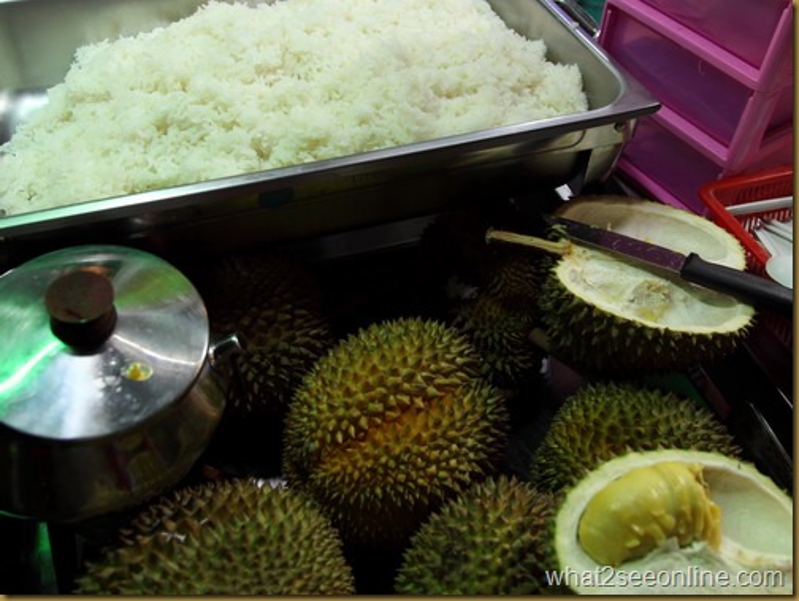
**Is the breadth of the green durian at (x=393, y=427) smaller than 40 centimetres?**
yep

**In this picture, how far from the camera is the green durian at (x=393, y=427)?**
The green durian at (x=393, y=427) sits about 78.9 centimetres away.

**Could you figure out which of the spiky durian husk at (x=225, y=547) and the knife is farther away?**
the knife

